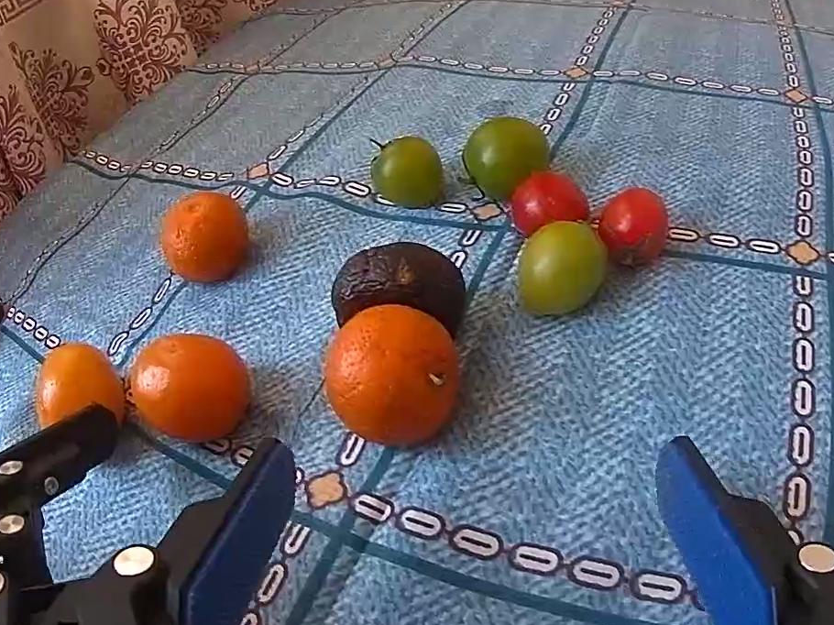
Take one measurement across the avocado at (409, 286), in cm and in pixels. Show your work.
Real span ~ 4.0 cm
Opposite edges: (334, 281), (467, 290)
Apparent span = sqrt((467 - 334)**2 + (290 - 281)**2) = 133 px
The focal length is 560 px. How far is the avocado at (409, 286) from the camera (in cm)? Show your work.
Distance from the camera = focal length * real span / apparent span = 560 * 4.0 / 133 = 16.8 cm
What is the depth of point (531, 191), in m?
0.195
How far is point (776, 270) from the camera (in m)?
0.179
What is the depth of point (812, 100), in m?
0.250
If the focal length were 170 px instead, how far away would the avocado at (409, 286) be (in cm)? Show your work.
Distance from the camera = focal length * real span / apparent span = 170 * 4.0 / 133 = 5.1 cm
